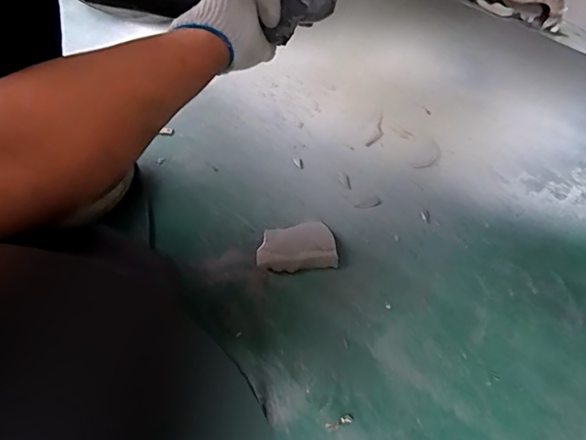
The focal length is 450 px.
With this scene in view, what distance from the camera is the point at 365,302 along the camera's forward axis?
1.820 ft

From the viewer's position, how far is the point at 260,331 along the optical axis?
0.548 meters

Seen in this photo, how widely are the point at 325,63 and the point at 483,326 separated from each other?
1.560 ft

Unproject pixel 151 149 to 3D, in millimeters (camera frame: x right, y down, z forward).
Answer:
(-213, -105, 681)

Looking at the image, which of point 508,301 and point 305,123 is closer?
point 508,301

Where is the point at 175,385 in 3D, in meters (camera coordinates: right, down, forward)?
(-0.135, 0.189, 0.519)

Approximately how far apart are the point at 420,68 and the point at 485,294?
1.268 ft

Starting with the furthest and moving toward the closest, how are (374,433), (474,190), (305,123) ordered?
(305,123) → (474,190) → (374,433)

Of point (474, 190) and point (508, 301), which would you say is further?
point (474, 190)

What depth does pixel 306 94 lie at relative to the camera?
729 mm

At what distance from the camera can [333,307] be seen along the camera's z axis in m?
0.557

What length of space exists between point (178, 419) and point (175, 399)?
0.072 feet

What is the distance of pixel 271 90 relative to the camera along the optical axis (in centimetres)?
73.5

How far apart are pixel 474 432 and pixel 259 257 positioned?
31.3 cm

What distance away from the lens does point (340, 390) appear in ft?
1.682

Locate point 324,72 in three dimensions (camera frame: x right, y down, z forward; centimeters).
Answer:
(5.2, -24.3, 74.8)

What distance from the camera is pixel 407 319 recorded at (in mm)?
541

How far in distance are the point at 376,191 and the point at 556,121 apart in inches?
11.91

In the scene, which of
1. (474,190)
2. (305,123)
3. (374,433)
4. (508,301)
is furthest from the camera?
(305,123)

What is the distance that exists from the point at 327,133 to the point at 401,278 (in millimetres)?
252

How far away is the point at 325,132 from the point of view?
69.1 centimetres

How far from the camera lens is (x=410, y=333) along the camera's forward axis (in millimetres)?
534
